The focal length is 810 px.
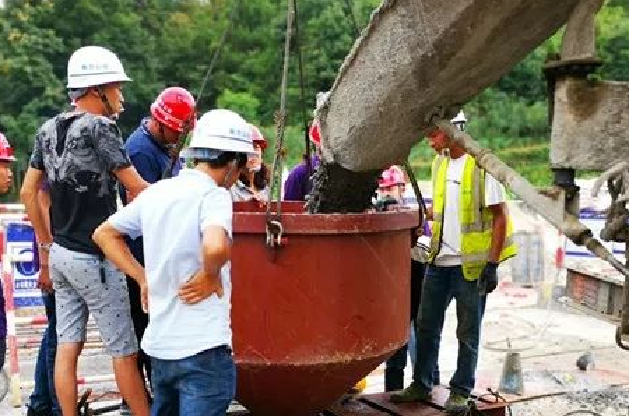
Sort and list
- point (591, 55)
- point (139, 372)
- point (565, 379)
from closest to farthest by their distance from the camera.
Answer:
point (591, 55)
point (139, 372)
point (565, 379)

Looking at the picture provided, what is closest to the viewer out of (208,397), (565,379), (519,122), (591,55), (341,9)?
(591,55)

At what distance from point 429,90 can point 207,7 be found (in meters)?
49.7

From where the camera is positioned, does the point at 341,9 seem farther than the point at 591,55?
Yes

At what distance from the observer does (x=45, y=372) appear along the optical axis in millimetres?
5108

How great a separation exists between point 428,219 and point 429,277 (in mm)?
753

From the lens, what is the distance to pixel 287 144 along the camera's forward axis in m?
29.3

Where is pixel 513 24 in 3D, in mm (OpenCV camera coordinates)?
(743, -685, 3038)

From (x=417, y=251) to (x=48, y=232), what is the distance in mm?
2417

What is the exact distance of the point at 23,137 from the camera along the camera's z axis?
34839mm

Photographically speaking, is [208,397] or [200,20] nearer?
[208,397]

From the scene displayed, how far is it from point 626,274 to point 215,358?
170 cm

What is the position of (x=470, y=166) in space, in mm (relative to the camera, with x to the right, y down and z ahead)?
(992, -262, 5169)

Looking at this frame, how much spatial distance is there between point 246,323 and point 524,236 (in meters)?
9.19

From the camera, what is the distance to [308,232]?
376 cm

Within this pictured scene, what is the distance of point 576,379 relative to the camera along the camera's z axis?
7217 mm

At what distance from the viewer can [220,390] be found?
11.0ft

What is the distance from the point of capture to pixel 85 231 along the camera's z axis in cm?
405

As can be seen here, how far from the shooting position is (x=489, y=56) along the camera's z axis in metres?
3.23

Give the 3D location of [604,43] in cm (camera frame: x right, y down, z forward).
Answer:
(1060, -600, 2976)

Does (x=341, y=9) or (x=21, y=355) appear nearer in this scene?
(x=21, y=355)

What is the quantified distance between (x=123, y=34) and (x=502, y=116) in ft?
68.4

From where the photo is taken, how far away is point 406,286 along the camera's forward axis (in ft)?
13.9
